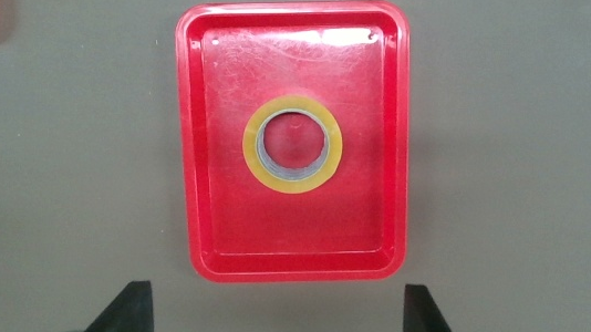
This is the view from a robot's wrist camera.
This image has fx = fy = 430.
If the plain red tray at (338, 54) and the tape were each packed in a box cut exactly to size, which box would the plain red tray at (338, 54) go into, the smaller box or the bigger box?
the bigger box
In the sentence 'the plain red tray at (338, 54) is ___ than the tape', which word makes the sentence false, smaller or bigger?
smaller
